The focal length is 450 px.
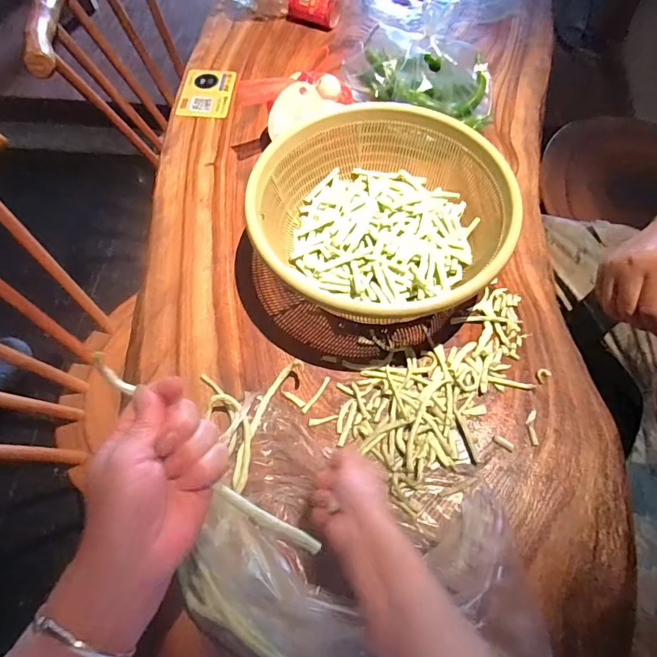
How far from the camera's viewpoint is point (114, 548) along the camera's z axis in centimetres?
24.6

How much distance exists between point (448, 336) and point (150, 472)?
42.1cm

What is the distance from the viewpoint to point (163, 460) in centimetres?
27.6

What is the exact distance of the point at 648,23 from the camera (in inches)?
65.79

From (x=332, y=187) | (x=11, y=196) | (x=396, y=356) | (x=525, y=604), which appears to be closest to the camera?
(x=525, y=604)

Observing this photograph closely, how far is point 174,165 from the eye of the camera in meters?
0.725

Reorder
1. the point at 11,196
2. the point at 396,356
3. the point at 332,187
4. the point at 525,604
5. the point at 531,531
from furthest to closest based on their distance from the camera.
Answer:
the point at 11,196 → the point at 332,187 → the point at 396,356 → the point at 531,531 → the point at 525,604

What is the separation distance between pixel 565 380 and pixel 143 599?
0.505 meters

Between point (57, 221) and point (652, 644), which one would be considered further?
point (57, 221)

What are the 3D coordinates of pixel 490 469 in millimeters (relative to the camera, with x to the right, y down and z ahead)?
(182, 158, 503)

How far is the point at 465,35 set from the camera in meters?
0.890

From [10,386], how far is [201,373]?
1.070 metres

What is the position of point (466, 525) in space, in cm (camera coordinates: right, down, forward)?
(14.3, 20.4, 46.6)

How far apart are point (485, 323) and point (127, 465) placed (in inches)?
18.30

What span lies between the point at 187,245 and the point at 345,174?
0.256 m

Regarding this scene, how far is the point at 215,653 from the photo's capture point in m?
0.427

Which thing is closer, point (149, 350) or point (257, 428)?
point (257, 428)

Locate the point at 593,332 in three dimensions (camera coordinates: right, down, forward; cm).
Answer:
(44.6, 0.7, 75.4)

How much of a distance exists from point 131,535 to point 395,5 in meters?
1.113

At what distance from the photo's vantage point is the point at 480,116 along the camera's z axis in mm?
712

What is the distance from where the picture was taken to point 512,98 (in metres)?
0.808

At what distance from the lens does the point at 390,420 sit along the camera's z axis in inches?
20.49
